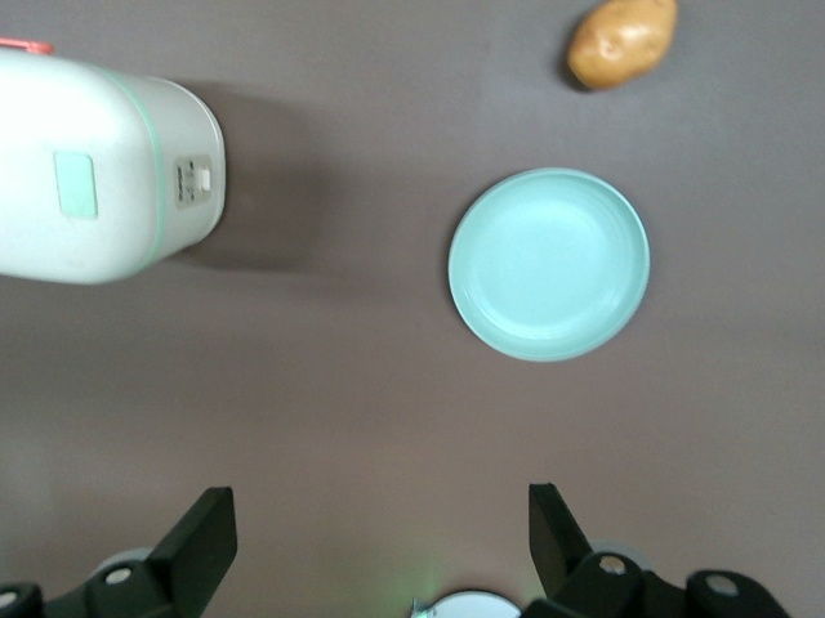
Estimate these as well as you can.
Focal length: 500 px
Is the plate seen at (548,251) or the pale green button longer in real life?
plate
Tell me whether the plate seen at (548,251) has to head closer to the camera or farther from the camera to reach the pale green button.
closer
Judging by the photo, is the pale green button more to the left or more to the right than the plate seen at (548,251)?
left
